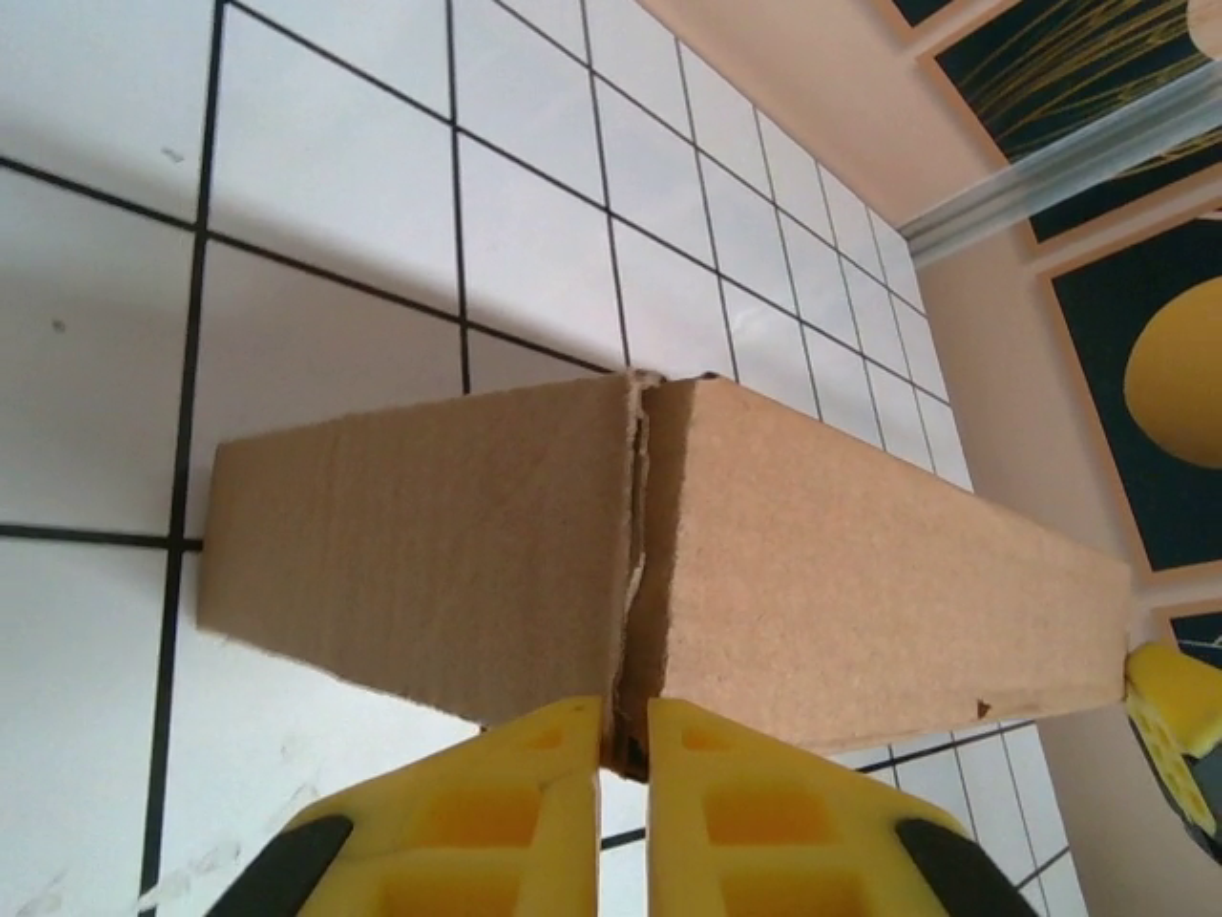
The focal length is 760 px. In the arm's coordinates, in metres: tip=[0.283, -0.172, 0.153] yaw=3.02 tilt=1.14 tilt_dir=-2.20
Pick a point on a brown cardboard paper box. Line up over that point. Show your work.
Brown cardboard paper box: at (625, 539)
Where the gripper would land: (181, 782)
Gap right in the picture ≈ 0.006 m
Gap up in the picture ≈ 0.029 m
Picture right, in the arm's axes = (cos(yaw), sin(yaw)) = (cos(3.02), sin(3.02)) = (-0.993, 0.121)
Picture up, in the arm's axes = (-sin(yaw), cos(yaw)) = (-0.121, -0.993)
Move = gap right × picture right + gap up × picture up = 0.006 × (-0.993, 0.121) + 0.029 × (-0.121, -0.993) = (-0.009, -0.028) m
Goal = tip + move = (0.283, -0.172) + (-0.009, -0.028) = (0.274, -0.200) m
Length of the move = √((-0.009)² + (-0.028)²) = 0.029 m
Lined up before the move (within 0.02 m)? 0.029 ≥ 0.02, so no
